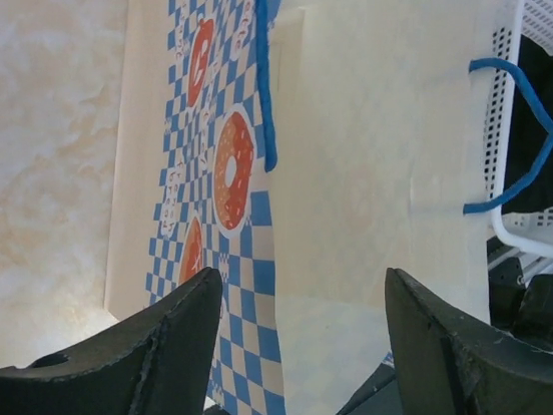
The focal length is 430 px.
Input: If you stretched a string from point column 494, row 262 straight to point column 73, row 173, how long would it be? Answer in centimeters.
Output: 56.0
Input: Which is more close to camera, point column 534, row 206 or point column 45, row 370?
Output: point column 45, row 370
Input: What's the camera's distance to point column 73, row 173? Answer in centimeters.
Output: 37.1
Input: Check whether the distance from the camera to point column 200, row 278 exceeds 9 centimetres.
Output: yes
